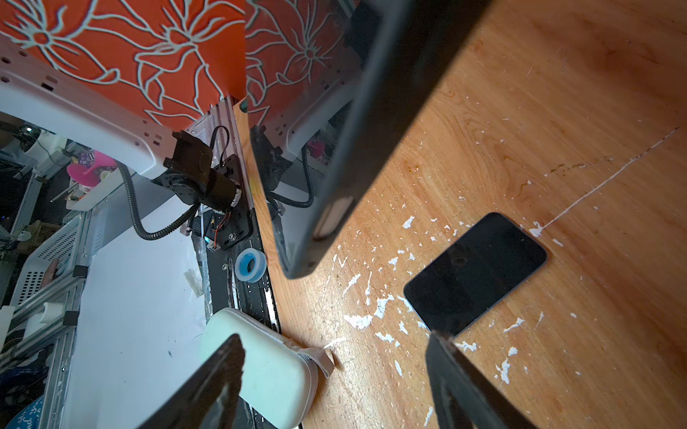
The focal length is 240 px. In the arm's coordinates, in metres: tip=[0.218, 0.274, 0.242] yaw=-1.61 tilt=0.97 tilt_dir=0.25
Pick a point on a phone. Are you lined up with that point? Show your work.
Phone: at (495, 256)
Spot straight below the gripper: (408, 334)
Error right in the image ≈ 0.106 m
Error up in the image ≈ 0.074 m
Image right, in the arm's axes = (cos(yaw), sin(yaw)) = (cos(-1.61), sin(-1.61)) = (-0.039, -0.999)
Image up, in the arm's axes = (-sin(yaw), cos(yaw)) = (0.999, -0.039)
Move = error right × image right + error up × image up = 0.106 × (-0.039, -0.999) + 0.074 × (0.999, -0.039) = (0.070, -0.109) m
Goal = tip + move = (0.218, 0.274) + (0.070, -0.109) = (0.288, 0.165) m
Length of the move = √(0.070² + (-0.109)²) = 0.130 m
Lined up (within 0.02 m)? 0.130 ≥ 0.02, so no
